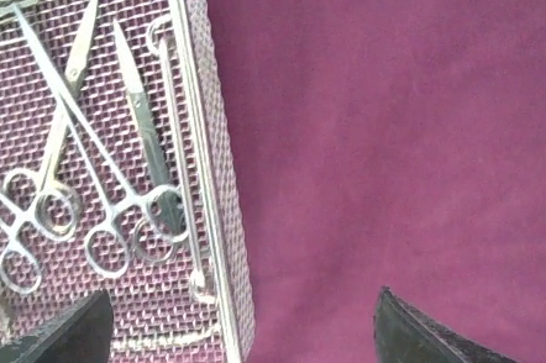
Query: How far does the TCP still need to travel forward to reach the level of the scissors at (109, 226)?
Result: 119 millimeters.
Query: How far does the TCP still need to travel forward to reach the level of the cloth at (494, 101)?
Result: 135 millimeters.
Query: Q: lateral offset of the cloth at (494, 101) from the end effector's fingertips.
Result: Right: 123 millimeters.
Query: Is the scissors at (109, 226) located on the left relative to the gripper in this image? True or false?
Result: True.
